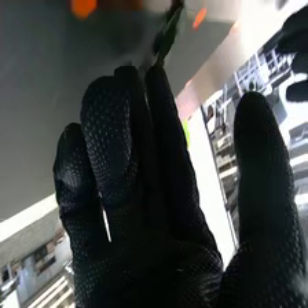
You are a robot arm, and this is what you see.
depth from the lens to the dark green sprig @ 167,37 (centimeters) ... 14.3
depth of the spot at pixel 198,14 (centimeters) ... 15.1
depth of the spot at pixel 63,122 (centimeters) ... 15.1
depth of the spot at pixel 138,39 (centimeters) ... 12.6
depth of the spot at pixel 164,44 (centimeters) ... 14.6
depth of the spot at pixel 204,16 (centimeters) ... 15.9
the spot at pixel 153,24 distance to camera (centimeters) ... 12.3
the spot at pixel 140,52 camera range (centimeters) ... 13.8
